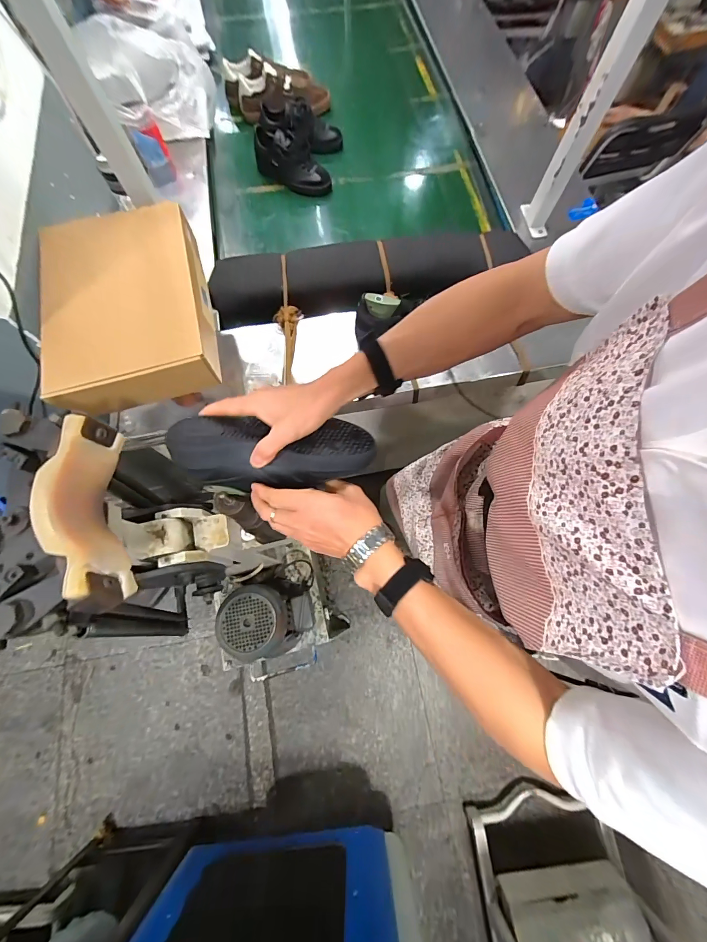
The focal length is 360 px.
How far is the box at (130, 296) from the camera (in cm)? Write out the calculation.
Edges: (132, 209), (132, 408)
Real size ≈ 35.5 cm
Apparent size = 408 − 209 = 199 px
Depth = focal length × real size / apparent size = 360 × 35.5 / 199 = 64.2 cm
